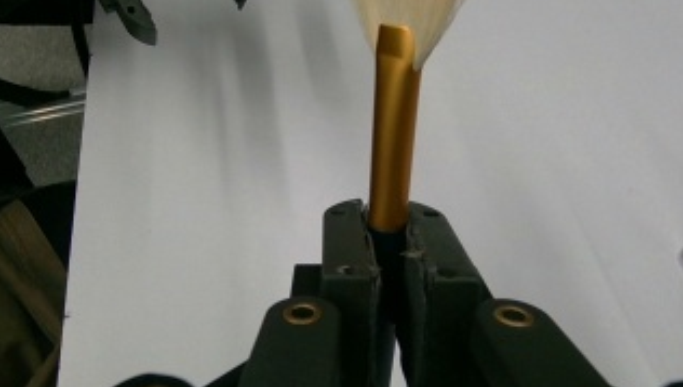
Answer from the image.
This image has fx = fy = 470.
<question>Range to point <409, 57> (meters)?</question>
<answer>0.081 meters</answer>
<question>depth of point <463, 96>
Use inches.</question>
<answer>11.5 inches</answer>
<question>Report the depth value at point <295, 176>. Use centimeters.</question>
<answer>26.9 centimeters</answer>
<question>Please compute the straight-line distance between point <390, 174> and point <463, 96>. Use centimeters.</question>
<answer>21.9 centimeters</answer>
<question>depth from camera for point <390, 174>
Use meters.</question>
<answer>0.090 meters</answer>
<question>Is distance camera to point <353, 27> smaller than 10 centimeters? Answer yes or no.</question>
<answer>no</answer>
